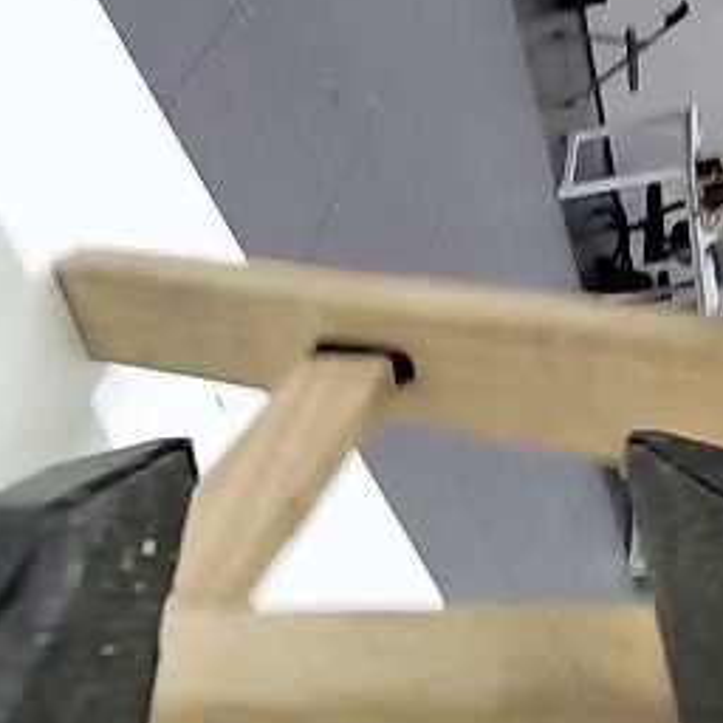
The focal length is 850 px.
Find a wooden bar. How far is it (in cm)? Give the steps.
Pixel: (546, 371)
Opposite edges: (410, 418), (431, 281)
Span in the image = √((431 - 410)² + (418 - 281)²) = 139 px
Real span ≈ 3.5 cm
Depth = focal length × real span / span in the image = 850 × 3.5 / 139 = 21.4 cm
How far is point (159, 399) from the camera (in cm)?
27.8
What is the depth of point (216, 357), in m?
0.240
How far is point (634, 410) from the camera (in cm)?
18.8
